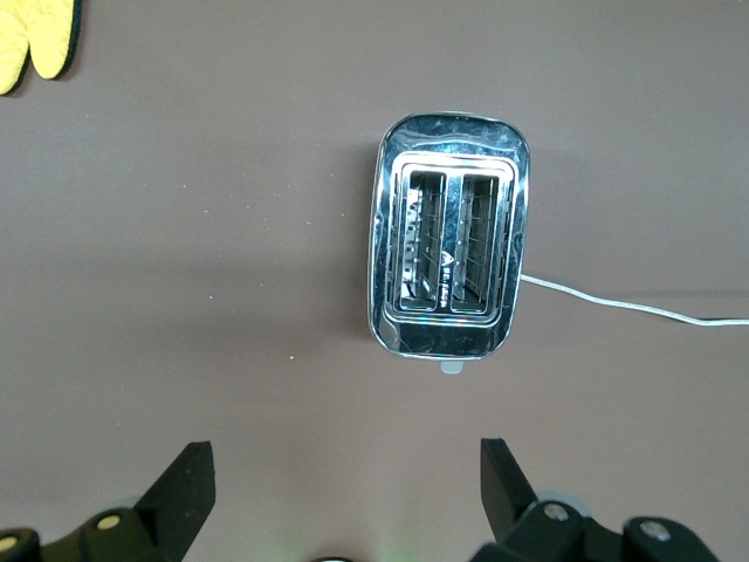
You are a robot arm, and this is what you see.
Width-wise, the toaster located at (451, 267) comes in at 15.5 cm.
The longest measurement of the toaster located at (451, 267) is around 24.4 cm.
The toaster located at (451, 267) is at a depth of 45.6 cm.
